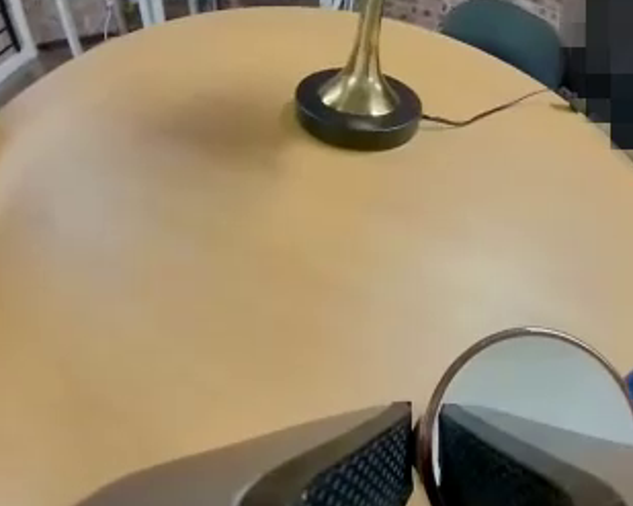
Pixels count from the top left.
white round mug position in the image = no white round mug in this image
Euclidean distance the point at column 361, row 142 to the lamp located at column 363, row 107 (m) = 0.034
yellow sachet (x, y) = not in frame
camera-to-point at column 203, row 259 distance (m) = 0.219
